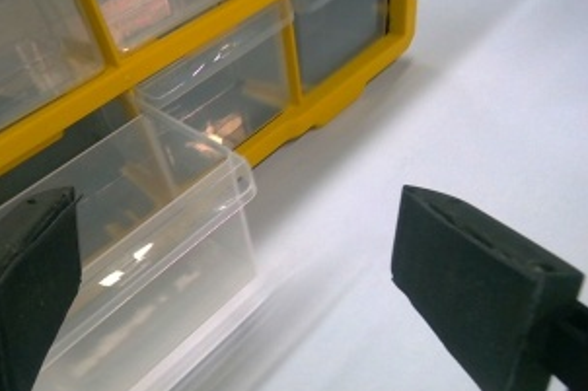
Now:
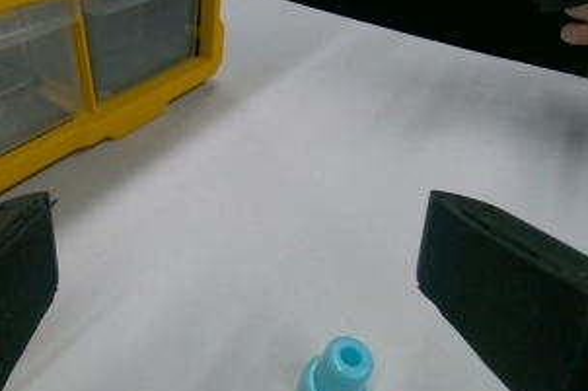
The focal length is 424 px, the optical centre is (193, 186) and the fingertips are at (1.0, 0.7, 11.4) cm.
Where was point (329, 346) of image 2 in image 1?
out of view
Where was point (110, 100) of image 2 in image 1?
[311, 90]
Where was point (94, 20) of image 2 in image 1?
[300, 18]
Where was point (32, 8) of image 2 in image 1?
[255, 19]
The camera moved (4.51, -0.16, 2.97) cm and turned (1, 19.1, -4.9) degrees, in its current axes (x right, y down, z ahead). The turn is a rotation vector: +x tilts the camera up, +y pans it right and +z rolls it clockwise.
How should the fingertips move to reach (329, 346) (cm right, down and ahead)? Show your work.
Same point in image 1: out of view, so can't triangulate
Depth ≈ 16.1 cm
Right of the camera = (x − centre x) × depth / focal length = (329 − 193) × 16.1 / 424 = 5.2 cm
Down from the camera = (y − centre y) × depth / focal length = (346 − 186) × 16.1 / 424 = 6.1 cm
Offset = (right, down, depth) − fingertips = (5.2, 6.1, 16.1) − (1.0, 0.7, 11.4) = (4.2, 5.4, 4.7) cm
Would closing now pinch that exact spot? no
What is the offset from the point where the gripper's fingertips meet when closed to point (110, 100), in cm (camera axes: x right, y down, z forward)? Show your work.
Same point in image 1: (311, 90)
Lens distortion: small
Without the rotation = (311, 90) rotated by (-1, -19.1, 4.9) degrees = (174, 105)
Disparity in x = 174 − 110 = 64 px
Pixels from centre = 174 − 193 = -19 px
Depth = (focal length × move right − pixels from centre × move ahead) / disparity = (424 × 4.51 − (-19) × 2.97) / 64 = (1912.24 − (-56.43)) / 64 = 1968.67 / 64 = 30.8 cm
Right of the camera = (x − centre x) × depth / focal length = (110 − 193) × 30.8 / 424 = -6.0 cm
Down from the camera = (y − centre y) × depth / focal length = (100 − 186) × 30.8 / 424 = -6.2 cm
Offset = (right, down, depth) − fingertips = (-6.0, -6.2, 30.8) − (1.0, 0.7, 11.4) = (-7.0, -6.9, 19.4) cm
Would closing now pinch that exact spot? no
